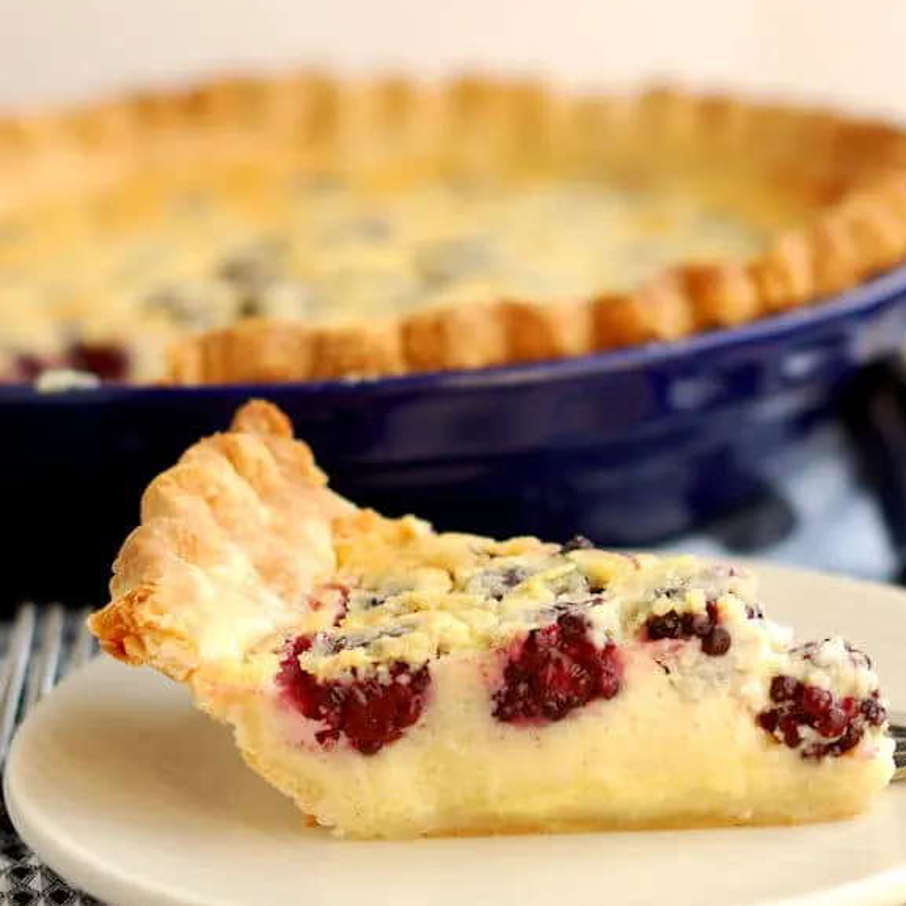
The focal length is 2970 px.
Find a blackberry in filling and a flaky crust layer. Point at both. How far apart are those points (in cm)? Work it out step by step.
Blackberry in filling: pixel (354, 696), depth ≈ 43.5 cm
Flaky crust layer: pixel (222, 548), depth ≈ 46.4 cm
Difference in the image plane ≈ 3.1 cm
Depth difference = 46.4 - 43.5 = 2.9 cm
Distance = √(difference in the image plane² + depth difference²) = √(3.1² + 2.9²) = 4.2 cm
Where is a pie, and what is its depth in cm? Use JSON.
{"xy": [479, 664], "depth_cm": 43.6}
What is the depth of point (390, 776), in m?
0.437
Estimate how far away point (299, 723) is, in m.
0.437
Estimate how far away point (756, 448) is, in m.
0.598
